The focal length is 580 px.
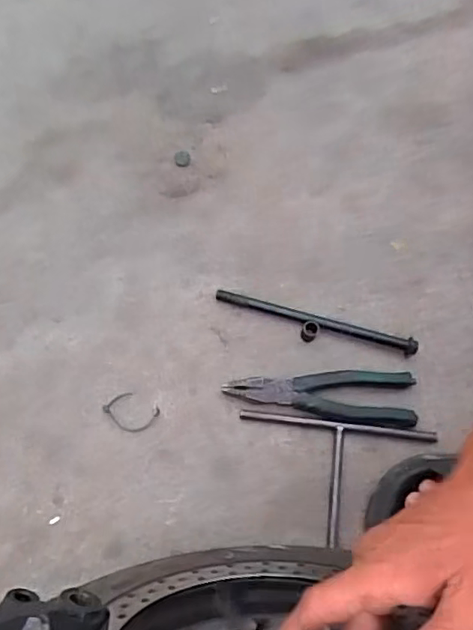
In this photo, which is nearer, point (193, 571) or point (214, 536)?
point (193, 571)

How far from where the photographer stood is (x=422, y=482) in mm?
530

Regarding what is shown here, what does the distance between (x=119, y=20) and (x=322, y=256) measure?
0.383 metres

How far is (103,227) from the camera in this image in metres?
0.629

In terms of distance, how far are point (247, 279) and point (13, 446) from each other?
0.945ft

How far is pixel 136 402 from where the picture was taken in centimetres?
56.4

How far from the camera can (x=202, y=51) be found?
0.721 metres

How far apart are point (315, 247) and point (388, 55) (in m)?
0.285

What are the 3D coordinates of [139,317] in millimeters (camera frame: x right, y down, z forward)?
(-101, 4, 599)

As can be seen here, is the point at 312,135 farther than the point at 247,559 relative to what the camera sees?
Yes

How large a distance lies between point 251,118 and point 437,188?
0.231 metres

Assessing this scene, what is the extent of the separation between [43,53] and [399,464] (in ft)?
1.924

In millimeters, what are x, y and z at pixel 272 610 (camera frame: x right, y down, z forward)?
(28, 229, 431)

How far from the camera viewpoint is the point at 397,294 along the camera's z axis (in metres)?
0.629

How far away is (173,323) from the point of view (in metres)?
0.600

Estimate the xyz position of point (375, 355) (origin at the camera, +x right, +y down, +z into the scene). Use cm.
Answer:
(14.4, 4.3, 59.8)

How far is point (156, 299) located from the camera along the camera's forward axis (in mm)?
609

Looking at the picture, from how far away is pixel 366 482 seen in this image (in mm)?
554

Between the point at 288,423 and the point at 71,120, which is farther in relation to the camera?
the point at 71,120

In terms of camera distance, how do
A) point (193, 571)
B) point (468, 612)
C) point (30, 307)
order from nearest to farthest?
point (468, 612) → point (193, 571) → point (30, 307)

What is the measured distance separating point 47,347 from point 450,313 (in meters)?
0.423

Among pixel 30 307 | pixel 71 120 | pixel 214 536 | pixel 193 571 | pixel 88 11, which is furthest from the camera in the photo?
pixel 88 11

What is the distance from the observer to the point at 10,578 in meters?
0.511
